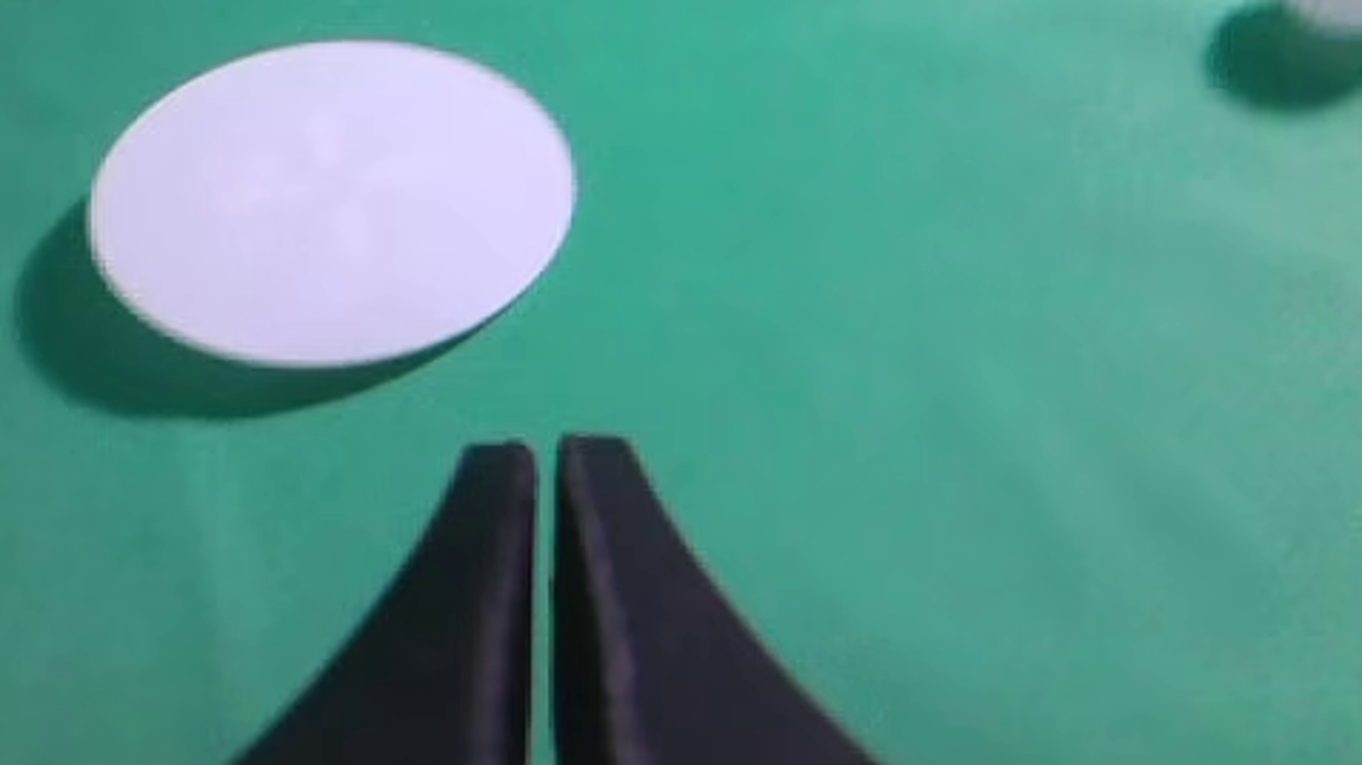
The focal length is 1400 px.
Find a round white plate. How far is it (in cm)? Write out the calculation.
Pixel: (338, 204)
Edge pixels: (89, 219), (576, 188)
Apparent span = sqrt((576 - 89)^2 + (219 - 188)^2) = 488 px
Physical span ≈ 11.9 cm
Depth = focal length * physical span / apparent span = 1400 * 11.9 / 488 = 34.1 cm
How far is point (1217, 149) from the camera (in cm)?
33.1
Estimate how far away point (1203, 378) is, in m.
0.28
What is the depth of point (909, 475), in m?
0.27
